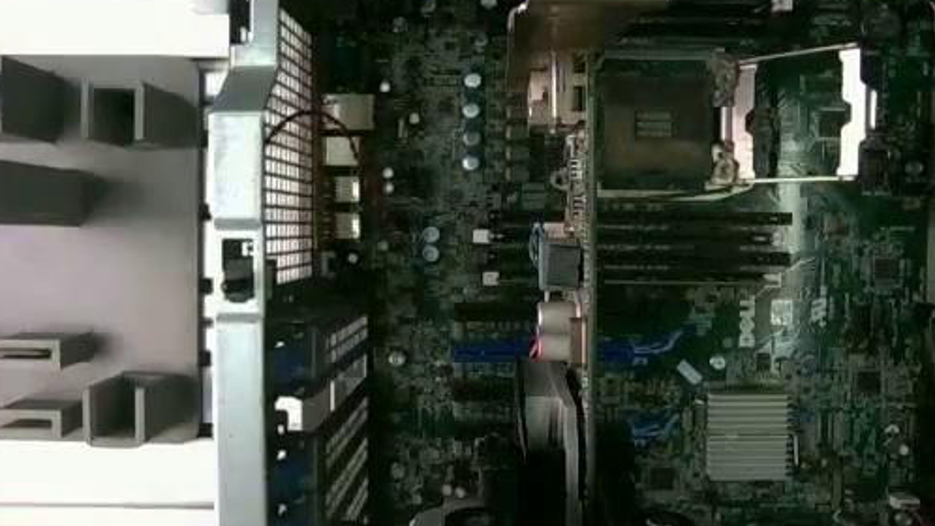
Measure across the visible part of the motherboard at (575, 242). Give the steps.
Physical size ≈ 29.1 cm
Edge pixels: (360, 237), (925, 251)
Size in pixels = sqrt((925 - 360)^2 + (251 - 237)^2) = 565 px
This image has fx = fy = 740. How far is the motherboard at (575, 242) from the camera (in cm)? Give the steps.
Depth = focal length * physical size / size in pixels = 740 * 29.1 / 565 = 38.1 cm
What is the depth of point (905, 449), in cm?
37.3
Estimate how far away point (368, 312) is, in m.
0.383
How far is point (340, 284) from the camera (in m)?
0.364
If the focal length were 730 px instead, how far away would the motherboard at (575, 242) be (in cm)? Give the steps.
Depth = focal length * physical size / size in pixels = 730 * 29.1 / 565 = 37.6 cm
